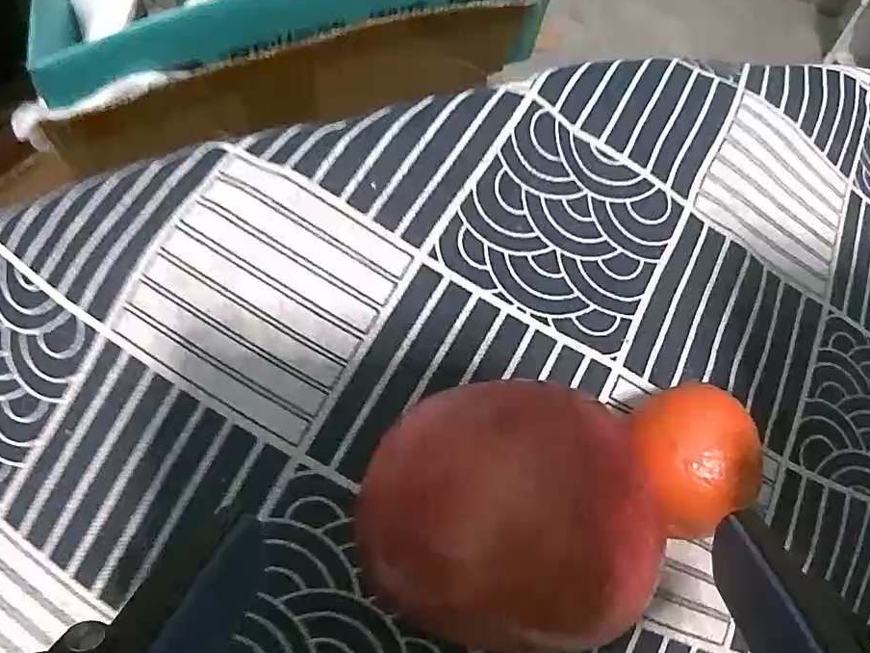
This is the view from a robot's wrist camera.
Q1. The red apple — how wide is it in reality, in inches? Tell me briefly.
A1. The width of the red apple is 2.5in.

Q2. Can you measure the red apple at (x=508, y=516) to the small orange at (x=695, y=438), in inches? Tell me briefly.
A2. From the red apple at (x=508, y=516) to the small orange at (x=695, y=438) it is 2.6in.

